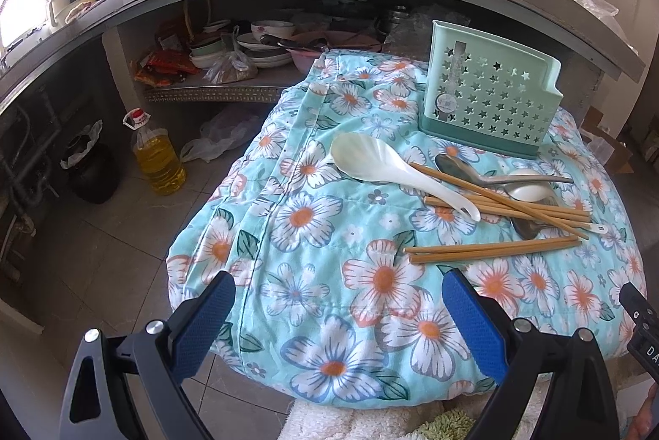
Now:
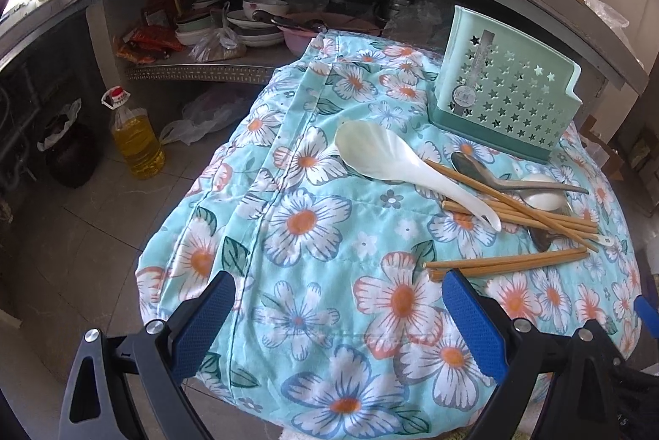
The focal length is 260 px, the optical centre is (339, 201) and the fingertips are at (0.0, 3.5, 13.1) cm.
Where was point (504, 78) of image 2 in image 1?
[480, 82]
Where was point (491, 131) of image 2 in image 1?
[476, 132]
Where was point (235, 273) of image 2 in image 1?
[247, 257]
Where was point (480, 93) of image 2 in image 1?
[460, 99]
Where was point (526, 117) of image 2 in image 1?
[508, 116]
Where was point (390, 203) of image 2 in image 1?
[377, 200]
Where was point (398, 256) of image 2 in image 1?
[381, 243]
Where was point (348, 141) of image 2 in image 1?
[341, 151]
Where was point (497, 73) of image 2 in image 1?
[473, 79]
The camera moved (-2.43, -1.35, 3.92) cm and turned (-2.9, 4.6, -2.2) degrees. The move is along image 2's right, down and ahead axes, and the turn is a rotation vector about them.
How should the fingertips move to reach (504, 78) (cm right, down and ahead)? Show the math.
Same point in image 1: (480, 82)
Lens distortion: too large to triangulate
Estimated depth: about 20.4 cm
Right of the camera: about 16.8 cm
Down from the camera: about -12.5 cm
From the fingertips = (right, down, depth) - fingertips = (16.8, -12.5, 20.4) - (0.0, 3.5, 13.1) = (16.8, -16.0, 7.3) cm
Would closing now pinch that exact spot? no
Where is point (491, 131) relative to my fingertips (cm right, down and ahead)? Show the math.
Same point in image 1: (476, 132)
Lens distortion: too large to triangulate
Estimated depth: about 25.5 cm
Right of the camera: about 17.6 cm
Down from the camera: about -8.1 cm
From the fingertips = (right, down, depth) - fingertips = (17.6, -8.1, 25.5) - (0.0, 3.5, 13.1) = (17.6, -11.6, 12.4) cm
Would closing now pinch that exact spot? no
